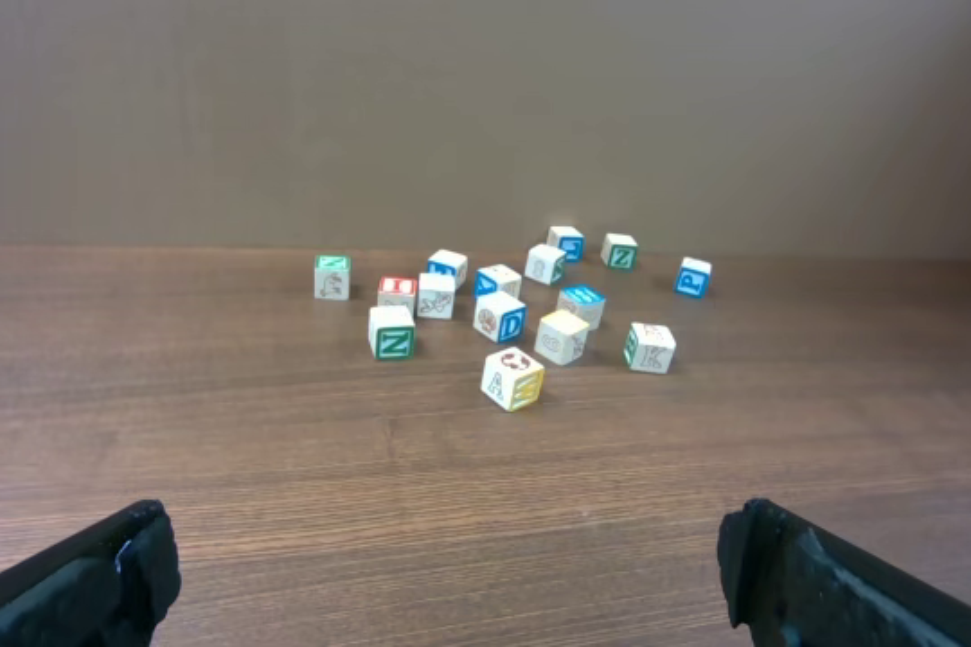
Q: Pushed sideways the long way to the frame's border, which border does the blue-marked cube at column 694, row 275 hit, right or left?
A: Left.
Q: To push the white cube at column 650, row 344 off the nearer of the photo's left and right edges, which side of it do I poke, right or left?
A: Left.
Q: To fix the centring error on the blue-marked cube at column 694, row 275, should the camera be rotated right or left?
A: Right.
